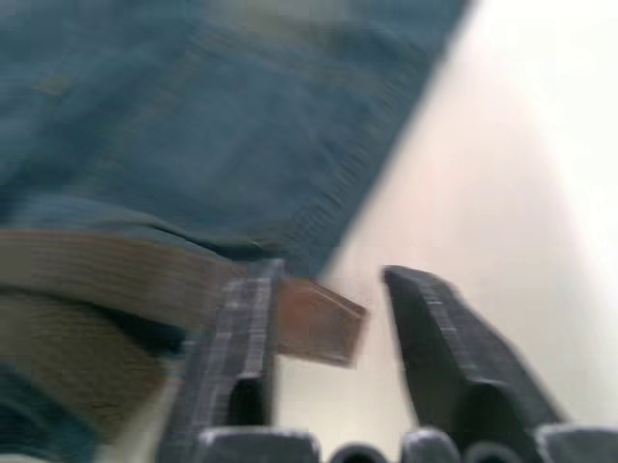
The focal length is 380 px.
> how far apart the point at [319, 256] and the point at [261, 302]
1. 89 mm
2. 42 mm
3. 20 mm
1. 89 mm
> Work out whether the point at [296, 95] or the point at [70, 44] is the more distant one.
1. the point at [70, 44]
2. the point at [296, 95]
1. the point at [70, 44]
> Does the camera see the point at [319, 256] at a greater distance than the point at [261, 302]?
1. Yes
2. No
1. Yes
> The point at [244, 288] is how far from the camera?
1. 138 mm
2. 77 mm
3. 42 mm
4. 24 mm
2. 77 mm
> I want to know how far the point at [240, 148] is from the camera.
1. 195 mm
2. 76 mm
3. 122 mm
1. 195 mm
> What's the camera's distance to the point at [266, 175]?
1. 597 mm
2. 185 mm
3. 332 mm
2. 185 mm
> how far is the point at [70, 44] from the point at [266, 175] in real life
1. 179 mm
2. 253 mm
1. 179 mm
